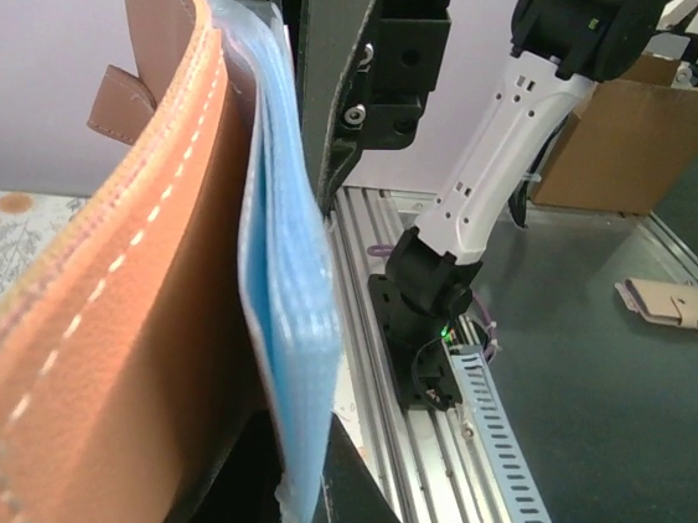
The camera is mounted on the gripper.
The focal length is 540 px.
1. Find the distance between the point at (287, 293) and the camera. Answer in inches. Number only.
2.5
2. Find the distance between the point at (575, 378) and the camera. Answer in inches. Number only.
26.4
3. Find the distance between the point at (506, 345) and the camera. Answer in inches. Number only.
27.0
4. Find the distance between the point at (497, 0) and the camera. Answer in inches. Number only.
28.5
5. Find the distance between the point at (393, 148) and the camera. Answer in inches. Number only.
7.7
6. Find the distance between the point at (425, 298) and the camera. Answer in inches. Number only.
21.9
